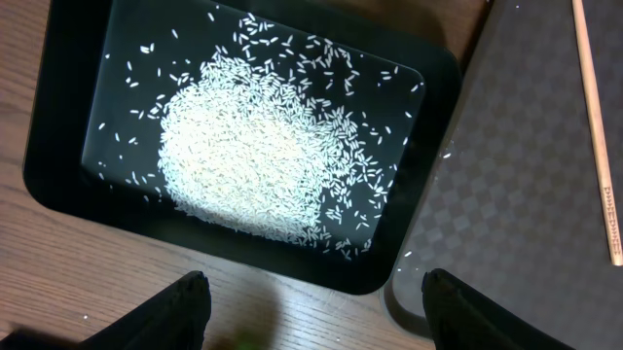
Operator: What's the approach-axis offset to the black tray @ (63,188) from the fingertips?
Robot: 13.9 centimeters.
Operator: Estimate the left/right move needed to align the gripper with the black tray @ (63,188).
Robot: 19.0 centimeters to the left.
